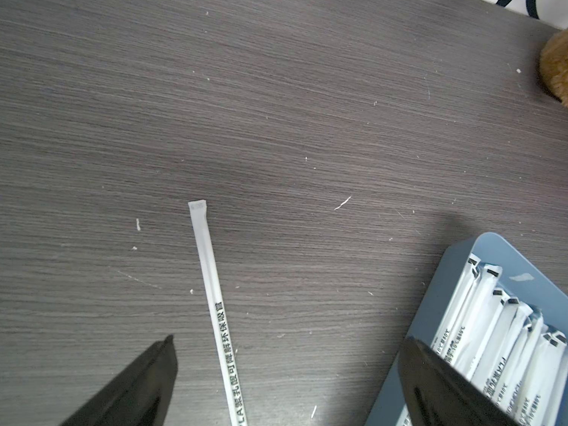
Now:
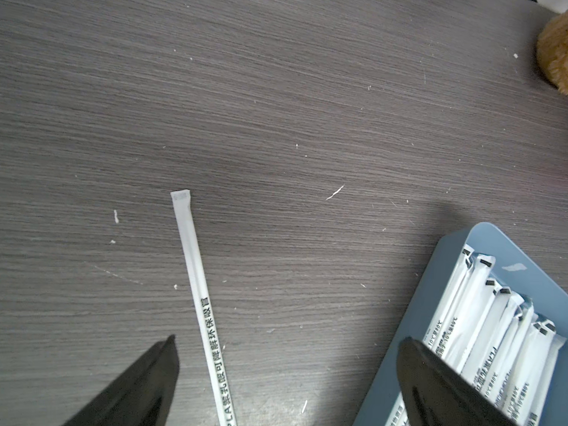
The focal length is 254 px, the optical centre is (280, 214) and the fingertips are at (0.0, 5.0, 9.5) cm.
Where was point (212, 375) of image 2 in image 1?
[225, 378]
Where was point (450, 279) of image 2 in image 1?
[457, 288]
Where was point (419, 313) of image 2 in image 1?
[426, 321]
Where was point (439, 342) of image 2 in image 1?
[447, 351]
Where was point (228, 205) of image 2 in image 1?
[241, 215]
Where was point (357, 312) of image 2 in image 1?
[365, 319]
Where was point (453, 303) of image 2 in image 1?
[460, 312]
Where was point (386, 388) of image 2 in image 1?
[393, 395]
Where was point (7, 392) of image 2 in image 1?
[36, 388]
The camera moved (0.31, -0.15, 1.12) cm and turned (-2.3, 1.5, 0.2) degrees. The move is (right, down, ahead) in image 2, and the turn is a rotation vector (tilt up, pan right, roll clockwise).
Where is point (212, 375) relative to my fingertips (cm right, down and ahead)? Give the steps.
Same point in image 1: (225, 378)
Lens distortion: small, but non-square pixels can throw off triangulation
Estimated depth: about 18.8 cm
Right of the camera: about -5.1 cm
Down from the camera: about 11.2 cm
Offset = (right, down, depth) - fingertips = (-5.1, 11.2, 18.8) - (0.0, 5.0, 9.5) = (-5.1, 6.2, 9.3) cm
Between the fingers? no
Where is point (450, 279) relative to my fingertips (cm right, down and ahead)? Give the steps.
Same point in image 1: (457, 288)
Lens distortion: small
Without the rotation = (457, 288) rotated by (2.3, -1.5, -0.2) degrees = (446, 275)
Disparity in x = 446 - 450 = -4 px, too small to triangulate
Estimated depth: about 21.6 cm
Right of the camera: about 14.4 cm
Down from the camera: about 5.2 cm
Offset = (right, down, depth) - fingertips = (14.4, 5.2, 21.6) - (0.0, 5.0, 9.5) = (14.4, 0.2, 12.1) cm
Between the fingers? no
